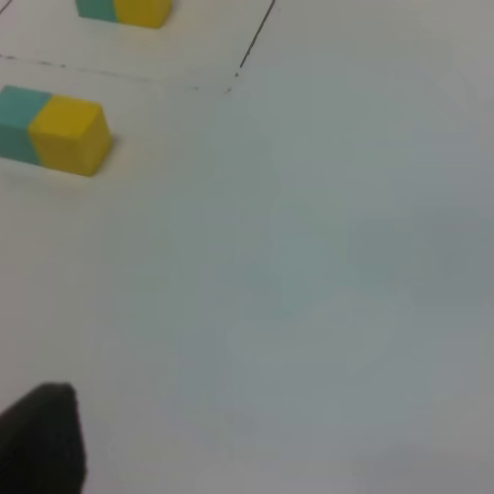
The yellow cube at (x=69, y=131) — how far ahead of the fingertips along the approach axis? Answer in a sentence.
Depth-wise, along the approach, the yellow cube at (x=69, y=131) lies in front of the fingers by 352 mm.
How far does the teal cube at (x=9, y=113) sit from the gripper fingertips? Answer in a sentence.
Distance from the claw tips to the teal cube at (x=9, y=113) is estimated at 414 mm.
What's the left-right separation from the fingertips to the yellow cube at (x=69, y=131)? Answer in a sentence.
Compared with the fingertips, the yellow cube at (x=69, y=131) sits off to the side by 144 mm left.
